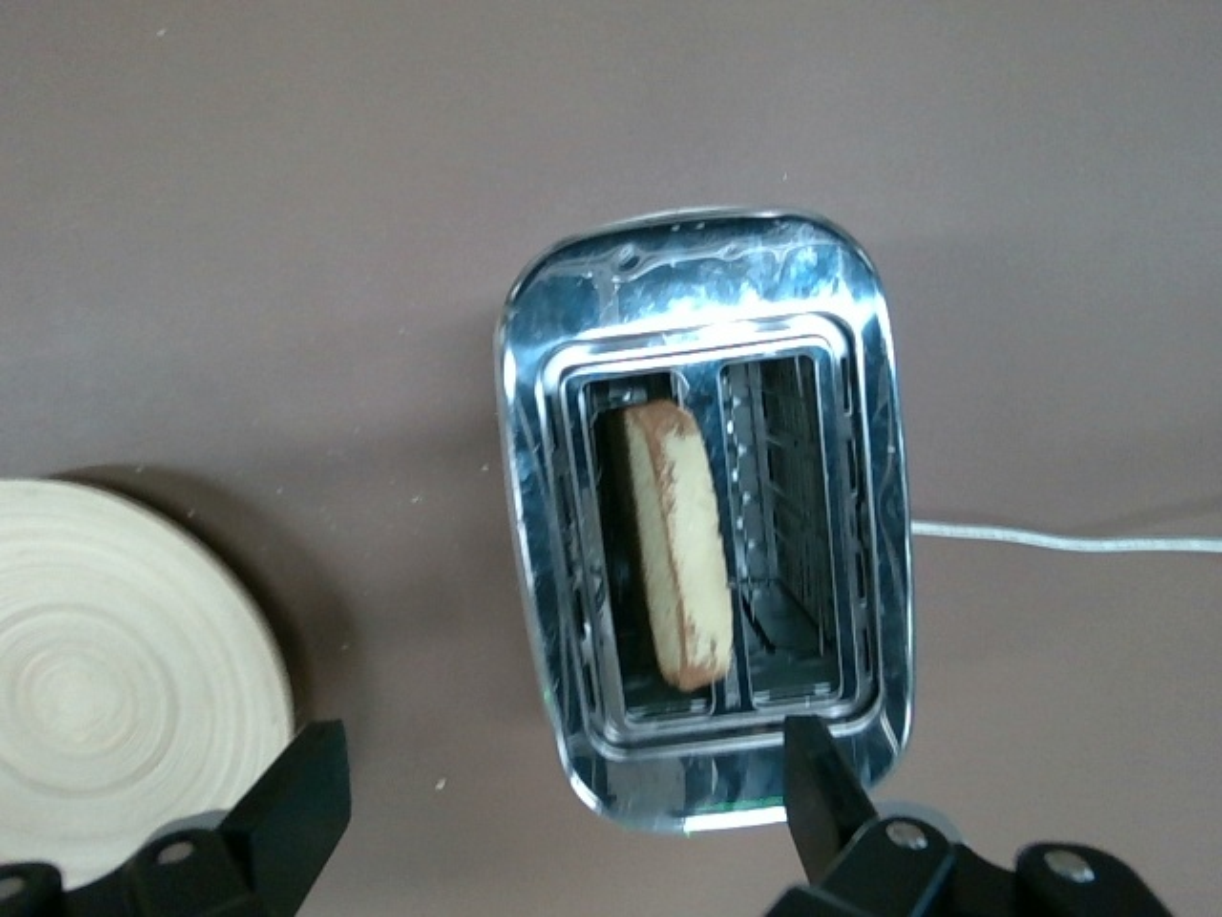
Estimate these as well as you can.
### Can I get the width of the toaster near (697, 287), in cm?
15.4 cm

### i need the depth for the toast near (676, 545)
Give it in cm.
25.3 cm

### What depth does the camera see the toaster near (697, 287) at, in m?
0.272 m

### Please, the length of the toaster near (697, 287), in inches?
9.7 in

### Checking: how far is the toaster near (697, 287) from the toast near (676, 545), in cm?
9.5 cm

